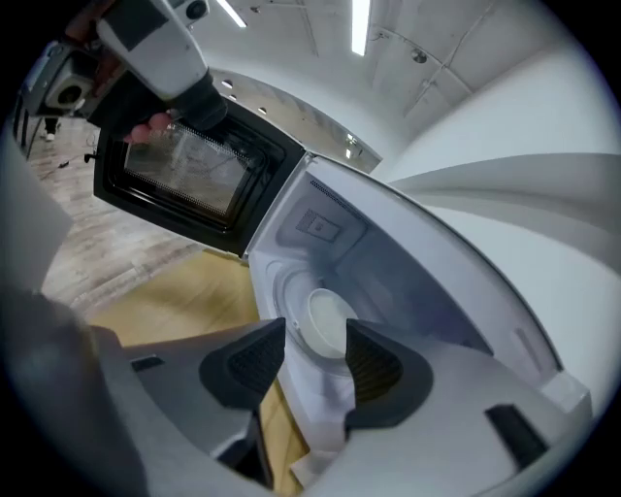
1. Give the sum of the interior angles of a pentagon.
540 degrees
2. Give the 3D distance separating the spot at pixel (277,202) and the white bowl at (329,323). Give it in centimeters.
Best guess: 21.1 cm.
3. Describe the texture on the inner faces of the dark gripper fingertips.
The inner faces of the dark fingertips have a ridged texture.
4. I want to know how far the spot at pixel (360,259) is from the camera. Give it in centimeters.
42.0 cm, roughly.
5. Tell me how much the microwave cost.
I can't tell what the microwave cost from a photo.
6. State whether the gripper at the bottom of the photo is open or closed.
The gripper is open, with a gap between its two fingers.
